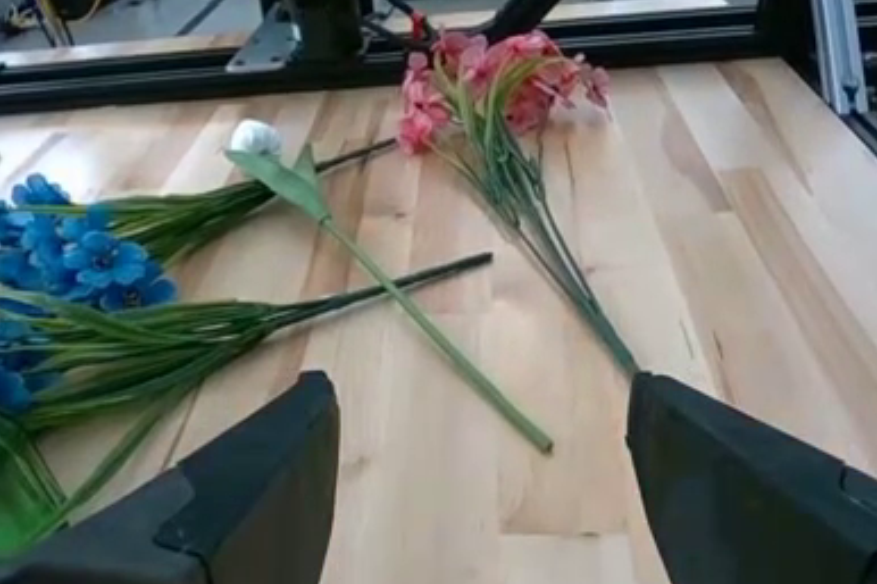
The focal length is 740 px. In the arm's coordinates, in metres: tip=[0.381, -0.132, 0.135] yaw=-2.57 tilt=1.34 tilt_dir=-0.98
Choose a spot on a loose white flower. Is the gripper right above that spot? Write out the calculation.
Loose white flower: at (262, 142)
Where the gripper would land: below the picture
Error right in the picture ≈ -0.120 m
Error up in the picture ≈ 0.359 m
Picture right, in the arm's axes = (cos(yaw), sin(yaw)) = (cos(-2.57), sin(-2.57)) = (-0.841, -0.541)
Picture up, in the arm's axes = (-sin(yaw), cos(yaw)) = (0.541, -0.841)
Move = error right · picture right + error up · picture up = -0.120 · (-0.841, -0.541) + 0.359 · (0.541, -0.841) = (0.295, -0.237) m
New position = tip + move = (0.381, -0.132) + (0.295, -0.237) = (0.676, -0.369) m
Length of the move = √(0.295² + (-0.237)²) = 0.378 m
Lined up (within 0.02 m)? 0.378 ≥ 0.02, so no
